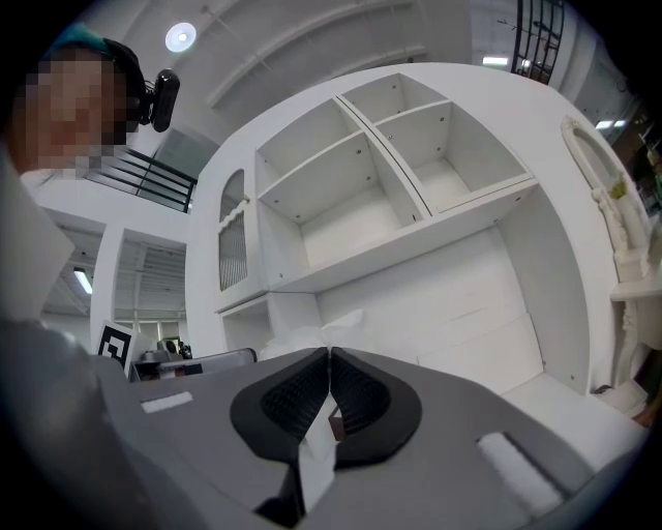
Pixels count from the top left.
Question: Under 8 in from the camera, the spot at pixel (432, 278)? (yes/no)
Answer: No

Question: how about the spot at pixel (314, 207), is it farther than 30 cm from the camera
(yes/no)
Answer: Yes

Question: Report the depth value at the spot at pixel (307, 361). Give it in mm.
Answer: Estimated at 82 mm.

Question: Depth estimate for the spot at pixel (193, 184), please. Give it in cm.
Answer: 188.6 cm, roughly.

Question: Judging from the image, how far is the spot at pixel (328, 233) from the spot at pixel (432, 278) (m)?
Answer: My estimate is 0.411 m.

